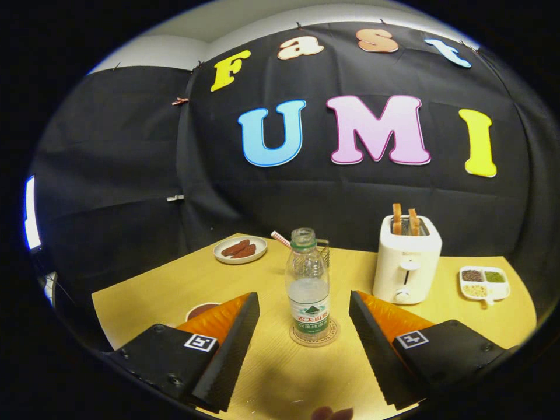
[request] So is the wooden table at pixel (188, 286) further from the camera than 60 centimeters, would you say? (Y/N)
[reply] N
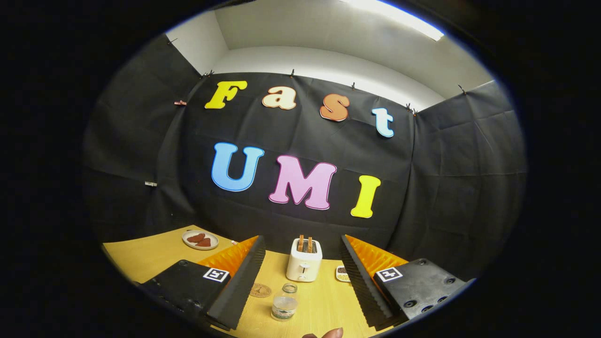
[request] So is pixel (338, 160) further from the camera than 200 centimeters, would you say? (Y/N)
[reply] N
